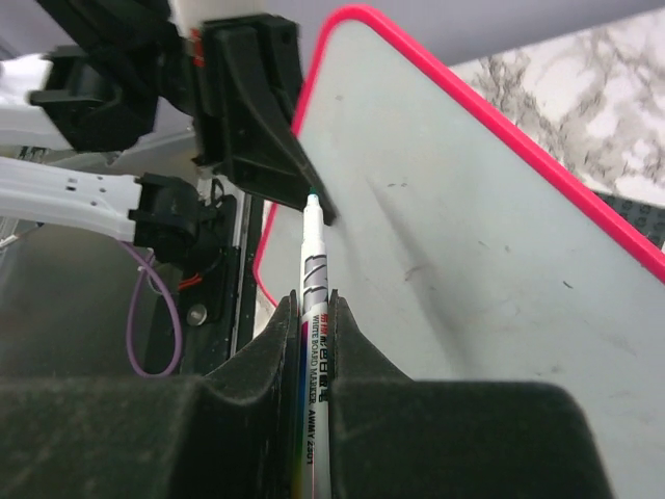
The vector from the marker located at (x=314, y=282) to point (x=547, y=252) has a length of 9.6 cm.
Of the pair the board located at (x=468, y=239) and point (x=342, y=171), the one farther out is point (x=342, y=171).
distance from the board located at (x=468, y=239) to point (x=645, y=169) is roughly 38.2 cm
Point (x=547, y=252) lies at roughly 16.3 cm from the camera.
